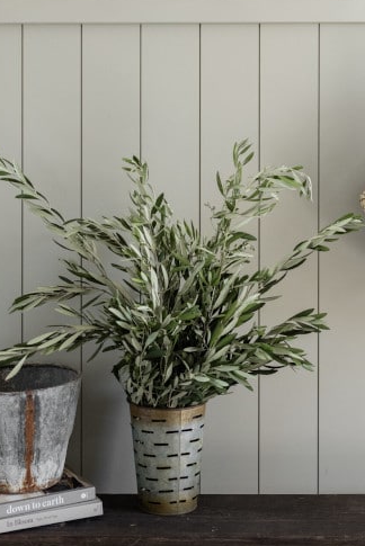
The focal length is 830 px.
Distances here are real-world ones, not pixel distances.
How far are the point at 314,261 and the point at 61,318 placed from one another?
54cm

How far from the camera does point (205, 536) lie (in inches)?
57.2

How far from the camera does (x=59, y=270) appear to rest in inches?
67.8

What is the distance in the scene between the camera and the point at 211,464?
69.0 inches

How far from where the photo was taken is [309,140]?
1711 millimetres

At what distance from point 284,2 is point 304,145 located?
11.4 inches

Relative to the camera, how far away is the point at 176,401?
1513 millimetres

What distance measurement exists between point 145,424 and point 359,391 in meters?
0.50

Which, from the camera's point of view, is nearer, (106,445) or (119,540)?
(119,540)

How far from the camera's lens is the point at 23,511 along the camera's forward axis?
1.46 metres

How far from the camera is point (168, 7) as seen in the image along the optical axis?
1669 mm

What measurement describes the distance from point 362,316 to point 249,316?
36 cm

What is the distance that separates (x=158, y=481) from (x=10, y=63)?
34.8 inches

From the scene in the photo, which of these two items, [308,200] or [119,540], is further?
[308,200]

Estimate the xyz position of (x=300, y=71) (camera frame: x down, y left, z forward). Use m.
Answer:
(-0.41, -0.24, 1.70)

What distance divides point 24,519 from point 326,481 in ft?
2.12

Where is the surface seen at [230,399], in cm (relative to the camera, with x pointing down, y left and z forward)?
(26, -10, 174)

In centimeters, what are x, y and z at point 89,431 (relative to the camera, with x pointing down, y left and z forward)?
(33, 19, 174)

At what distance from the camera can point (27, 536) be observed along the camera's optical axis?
1445 millimetres

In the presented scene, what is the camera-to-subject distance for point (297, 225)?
1721mm
